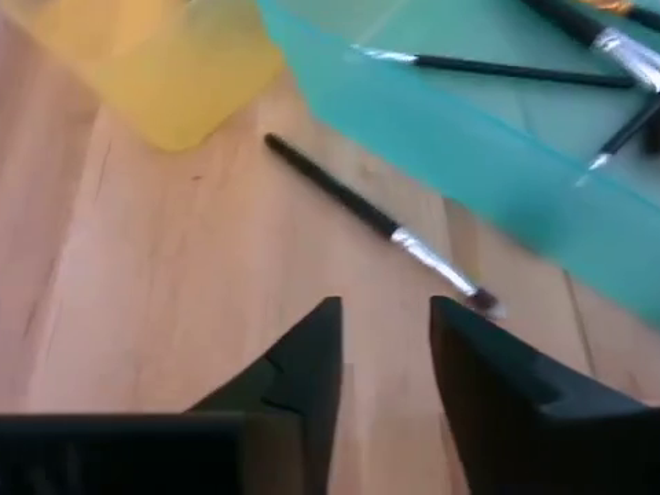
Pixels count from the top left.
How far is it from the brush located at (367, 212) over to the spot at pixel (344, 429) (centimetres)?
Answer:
8.9cm
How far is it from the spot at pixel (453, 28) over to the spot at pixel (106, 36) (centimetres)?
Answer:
20.4cm
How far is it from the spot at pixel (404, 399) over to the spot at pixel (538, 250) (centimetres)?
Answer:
8.2cm
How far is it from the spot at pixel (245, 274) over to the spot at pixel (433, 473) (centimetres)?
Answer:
10.8cm
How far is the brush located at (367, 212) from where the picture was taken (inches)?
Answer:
7.7in
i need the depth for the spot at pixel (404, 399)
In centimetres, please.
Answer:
16.8cm
